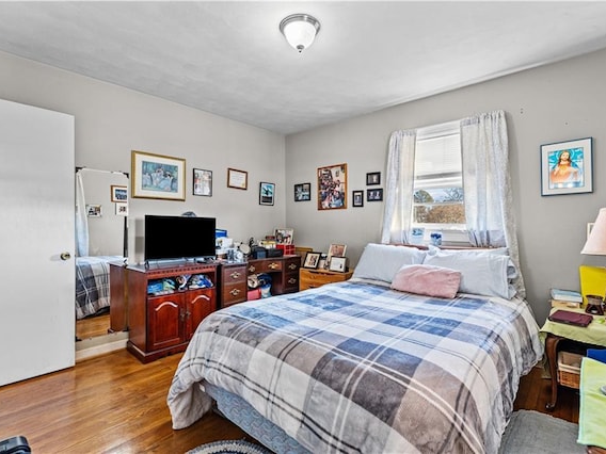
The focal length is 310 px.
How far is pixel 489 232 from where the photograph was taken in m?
2.96

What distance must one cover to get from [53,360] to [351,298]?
8.27 ft

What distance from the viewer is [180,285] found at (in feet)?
10.1

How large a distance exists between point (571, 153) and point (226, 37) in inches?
114

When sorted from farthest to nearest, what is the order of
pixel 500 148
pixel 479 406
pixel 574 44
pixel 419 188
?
pixel 419 188
pixel 500 148
pixel 574 44
pixel 479 406

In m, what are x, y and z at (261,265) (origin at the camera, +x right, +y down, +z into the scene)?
(-0.52, 0.49, 3.94)

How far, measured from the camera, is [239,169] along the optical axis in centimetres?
426

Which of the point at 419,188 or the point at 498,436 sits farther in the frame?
the point at 419,188

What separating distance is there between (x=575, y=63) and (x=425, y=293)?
2.26 metres

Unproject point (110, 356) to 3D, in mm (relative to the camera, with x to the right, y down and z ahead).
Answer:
(-1827, 1230, 2932)

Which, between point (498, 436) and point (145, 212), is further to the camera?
point (145, 212)

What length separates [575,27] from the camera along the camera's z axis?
87.0 inches

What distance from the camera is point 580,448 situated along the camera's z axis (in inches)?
62.9

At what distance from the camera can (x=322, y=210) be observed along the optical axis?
173 inches

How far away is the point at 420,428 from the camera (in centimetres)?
105

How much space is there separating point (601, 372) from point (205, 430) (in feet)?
6.59

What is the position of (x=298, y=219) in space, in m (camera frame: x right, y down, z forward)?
(-0.07, -0.12, 4.70)

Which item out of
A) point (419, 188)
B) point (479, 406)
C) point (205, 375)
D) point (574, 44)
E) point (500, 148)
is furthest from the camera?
point (419, 188)

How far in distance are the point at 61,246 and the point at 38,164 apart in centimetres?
70

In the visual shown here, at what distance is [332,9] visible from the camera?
78.0 inches

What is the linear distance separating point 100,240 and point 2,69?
157 cm

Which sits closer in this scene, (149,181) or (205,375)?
(205,375)

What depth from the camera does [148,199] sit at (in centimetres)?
334
